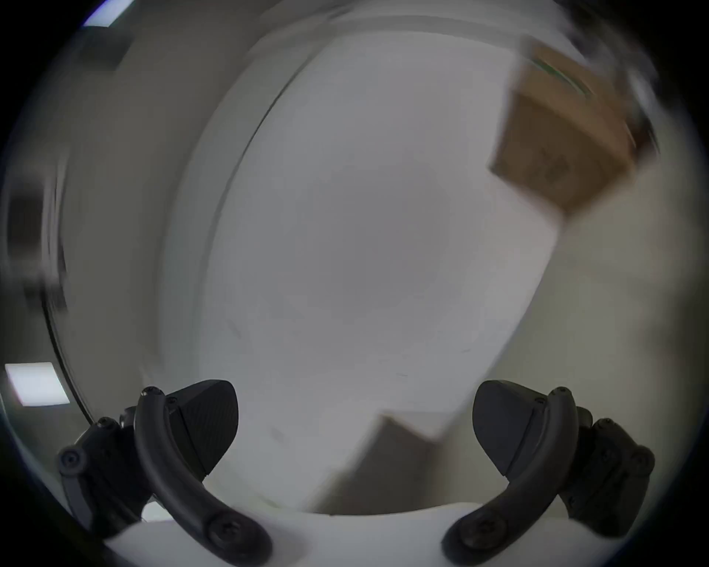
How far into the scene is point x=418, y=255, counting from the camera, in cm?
Roughly 106.1 cm.
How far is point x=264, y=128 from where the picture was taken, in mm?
About 1583 mm from the camera.
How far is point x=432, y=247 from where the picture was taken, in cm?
About 102.4 cm from the camera.
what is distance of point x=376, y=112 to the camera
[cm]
The camera is 109.9 cm from point x=376, y=112.
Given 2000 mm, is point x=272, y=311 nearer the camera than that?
yep
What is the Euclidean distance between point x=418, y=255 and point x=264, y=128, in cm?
My estimate is 192.8 cm.
